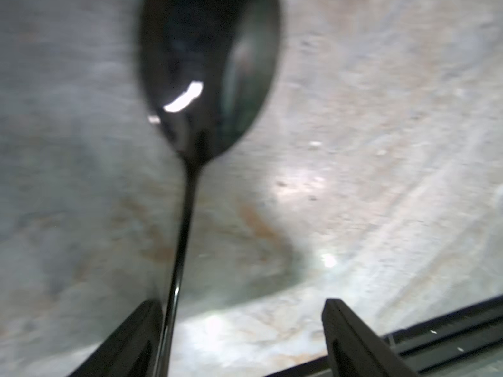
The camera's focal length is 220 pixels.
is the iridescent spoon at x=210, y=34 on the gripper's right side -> no
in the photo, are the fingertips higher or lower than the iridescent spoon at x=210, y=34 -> lower
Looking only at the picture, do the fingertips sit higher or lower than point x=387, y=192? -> lower
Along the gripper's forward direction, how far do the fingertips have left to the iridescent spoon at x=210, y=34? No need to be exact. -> ~2 cm
